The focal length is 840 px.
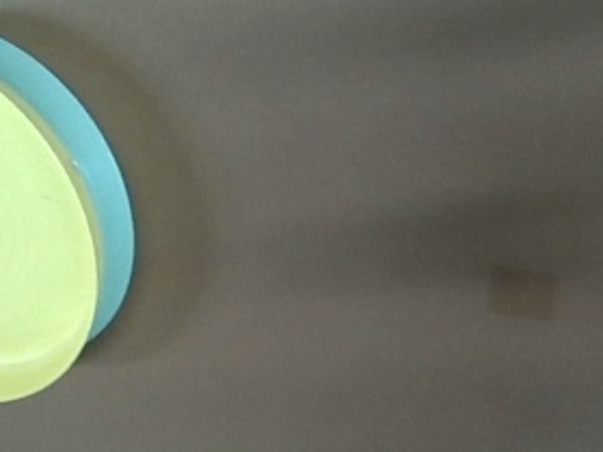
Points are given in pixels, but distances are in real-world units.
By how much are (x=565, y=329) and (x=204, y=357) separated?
184 millimetres

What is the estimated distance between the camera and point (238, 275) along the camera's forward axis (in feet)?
1.350

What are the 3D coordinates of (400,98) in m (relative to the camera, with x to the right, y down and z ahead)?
(0.042, -0.053, 0.353)

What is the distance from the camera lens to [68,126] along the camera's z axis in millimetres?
401

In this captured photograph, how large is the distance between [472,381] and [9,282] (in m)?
0.229

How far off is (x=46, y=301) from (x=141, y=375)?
6.5 centimetres

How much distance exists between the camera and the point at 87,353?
1.516ft

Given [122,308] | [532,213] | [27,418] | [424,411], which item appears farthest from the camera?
[27,418]

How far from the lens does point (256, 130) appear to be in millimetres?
381

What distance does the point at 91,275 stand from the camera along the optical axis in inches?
15.82

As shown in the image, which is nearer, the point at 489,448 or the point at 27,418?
the point at 489,448

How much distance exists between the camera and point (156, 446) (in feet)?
1.539

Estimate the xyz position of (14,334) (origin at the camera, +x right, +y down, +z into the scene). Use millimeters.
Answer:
(-141, 54, 436)

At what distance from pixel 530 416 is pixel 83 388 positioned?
24.3cm

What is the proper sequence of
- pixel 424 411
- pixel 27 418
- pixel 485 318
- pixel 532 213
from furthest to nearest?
pixel 27 418 → pixel 424 411 → pixel 485 318 → pixel 532 213

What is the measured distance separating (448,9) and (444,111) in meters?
0.041

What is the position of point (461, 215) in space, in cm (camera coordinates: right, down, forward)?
(7.0, -0.5, 36.1)

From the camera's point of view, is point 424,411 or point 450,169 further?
point 424,411

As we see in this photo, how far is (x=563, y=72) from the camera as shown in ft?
1.066

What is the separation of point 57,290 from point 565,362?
0.794ft

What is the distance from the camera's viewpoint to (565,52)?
0.322 m

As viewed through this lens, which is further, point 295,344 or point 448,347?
point 295,344

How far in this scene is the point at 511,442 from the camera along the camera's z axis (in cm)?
39.1
